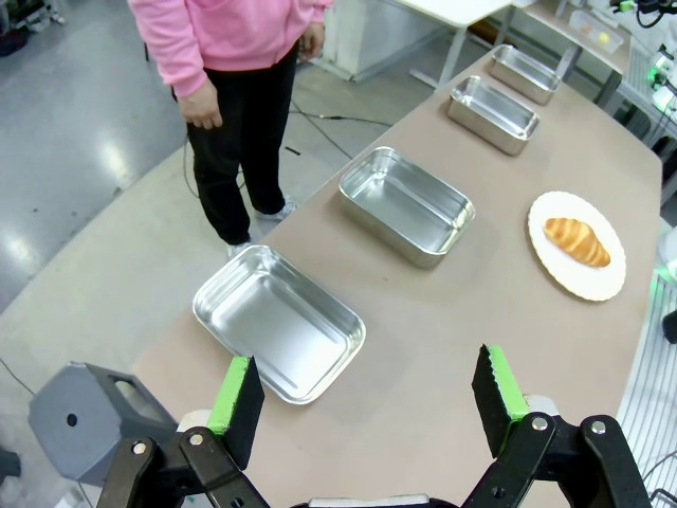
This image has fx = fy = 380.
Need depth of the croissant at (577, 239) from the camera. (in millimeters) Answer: 557 millimeters
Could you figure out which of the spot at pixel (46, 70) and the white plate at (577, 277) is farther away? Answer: the spot at pixel (46, 70)
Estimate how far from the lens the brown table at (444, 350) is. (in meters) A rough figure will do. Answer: 0.48 meters
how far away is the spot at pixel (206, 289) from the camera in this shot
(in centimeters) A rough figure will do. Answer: 43 centimeters
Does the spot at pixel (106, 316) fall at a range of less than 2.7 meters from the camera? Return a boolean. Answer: true
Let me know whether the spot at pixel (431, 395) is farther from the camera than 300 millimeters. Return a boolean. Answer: true
